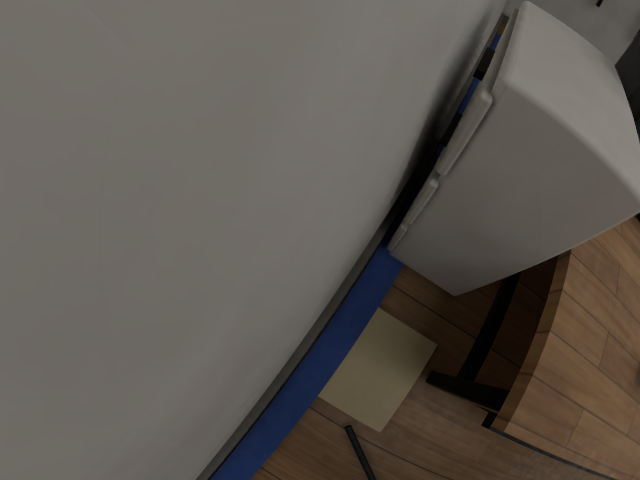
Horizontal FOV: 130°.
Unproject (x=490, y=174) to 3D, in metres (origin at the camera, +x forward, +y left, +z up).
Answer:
(0.560, -0.396, 0.152)

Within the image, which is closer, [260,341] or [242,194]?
[242,194]

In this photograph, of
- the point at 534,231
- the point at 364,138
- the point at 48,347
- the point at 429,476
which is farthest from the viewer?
the point at 429,476

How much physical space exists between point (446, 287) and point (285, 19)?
4.461 feet

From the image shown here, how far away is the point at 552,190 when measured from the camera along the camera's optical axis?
0.459 metres

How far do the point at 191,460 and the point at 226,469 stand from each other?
34.50 inches

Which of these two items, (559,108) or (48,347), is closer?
(48,347)

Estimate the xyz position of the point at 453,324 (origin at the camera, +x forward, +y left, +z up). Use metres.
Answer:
(1.244, -0.660, -0.418)

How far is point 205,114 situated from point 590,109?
0.685m

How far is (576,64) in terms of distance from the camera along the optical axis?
1.314 ft

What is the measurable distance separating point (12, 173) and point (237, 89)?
2.74 inches

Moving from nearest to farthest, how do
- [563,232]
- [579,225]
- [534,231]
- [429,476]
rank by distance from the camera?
[579,225]
[563,232]
[534,231]
[429,476]

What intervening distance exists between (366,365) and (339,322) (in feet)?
0.782

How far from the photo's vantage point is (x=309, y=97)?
12.1cm

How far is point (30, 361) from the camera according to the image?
4.8 cm

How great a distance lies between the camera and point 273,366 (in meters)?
0.709

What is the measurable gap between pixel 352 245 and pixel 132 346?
60.0 centimetres

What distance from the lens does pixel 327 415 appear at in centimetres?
112.2

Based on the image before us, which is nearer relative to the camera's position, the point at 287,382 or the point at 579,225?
the point at 579,225

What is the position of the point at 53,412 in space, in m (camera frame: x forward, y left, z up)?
(0.061, 0.107, -0.069)

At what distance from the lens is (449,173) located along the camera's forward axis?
25.75 inches

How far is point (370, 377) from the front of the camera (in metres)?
1.165

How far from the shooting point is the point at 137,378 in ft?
0.376
